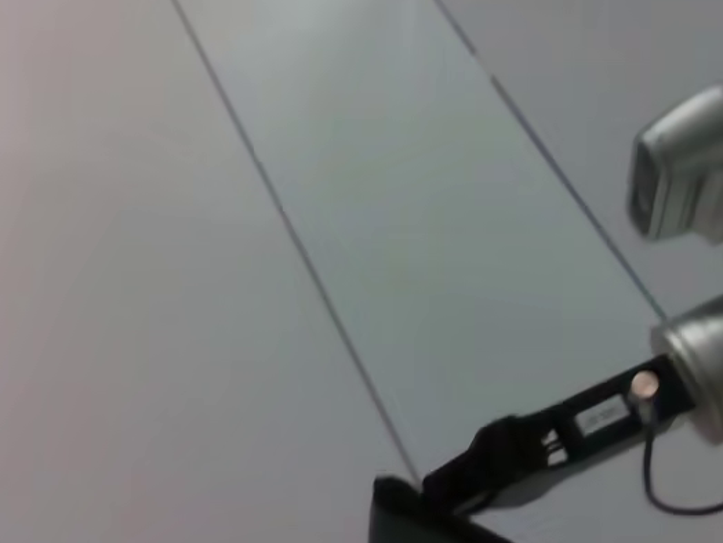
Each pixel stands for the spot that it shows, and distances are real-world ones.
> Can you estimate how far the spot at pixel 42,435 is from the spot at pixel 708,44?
~63.2 centimetres
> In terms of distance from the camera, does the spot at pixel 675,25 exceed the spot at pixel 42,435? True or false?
True.
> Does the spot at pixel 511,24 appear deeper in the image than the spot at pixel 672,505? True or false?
True.
